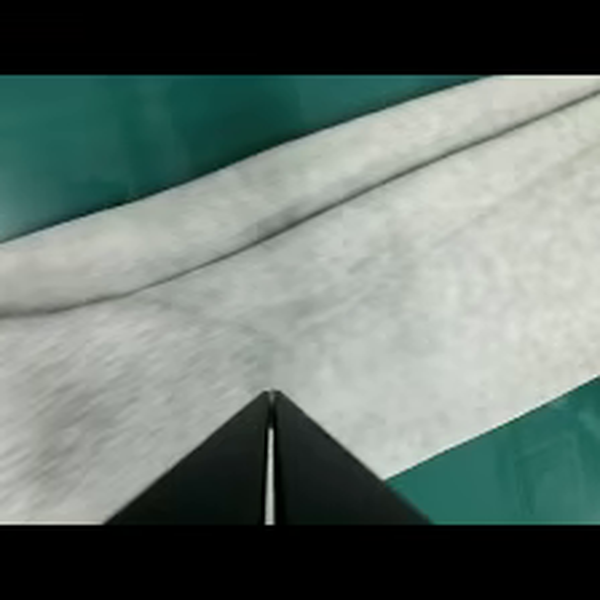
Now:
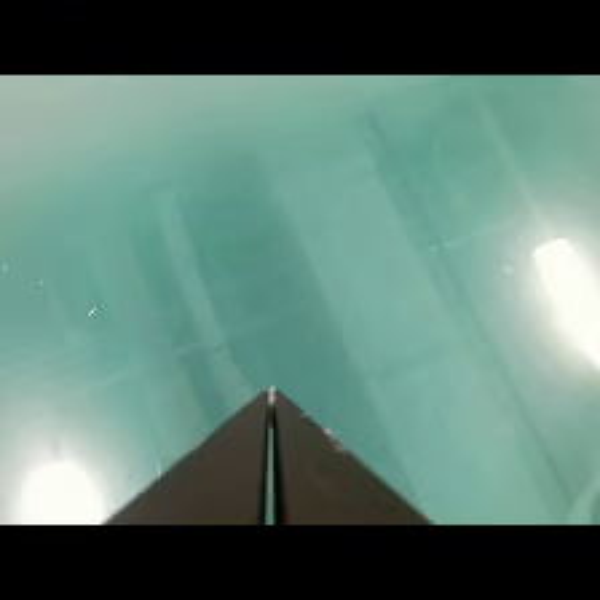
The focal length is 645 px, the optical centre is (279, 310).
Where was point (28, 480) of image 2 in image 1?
out of view
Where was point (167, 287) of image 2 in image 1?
out of view
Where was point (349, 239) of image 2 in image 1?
out of view
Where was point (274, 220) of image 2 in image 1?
out of view
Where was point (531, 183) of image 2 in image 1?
out of view
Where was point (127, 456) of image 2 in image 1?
out of view
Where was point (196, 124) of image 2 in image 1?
out of view
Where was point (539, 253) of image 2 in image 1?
out of view
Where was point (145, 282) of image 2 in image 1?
out of view
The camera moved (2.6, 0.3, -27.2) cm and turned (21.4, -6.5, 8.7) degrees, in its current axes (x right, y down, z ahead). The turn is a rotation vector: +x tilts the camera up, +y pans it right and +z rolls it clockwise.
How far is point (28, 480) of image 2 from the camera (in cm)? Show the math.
Match in image 1: out of view, so can't triangulate
Estimated depth ~ 44.1 cm
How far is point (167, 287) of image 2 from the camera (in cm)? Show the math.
Match in image 1: out of view, so can't triangulate
Estimated depth ~ 49.2 cm
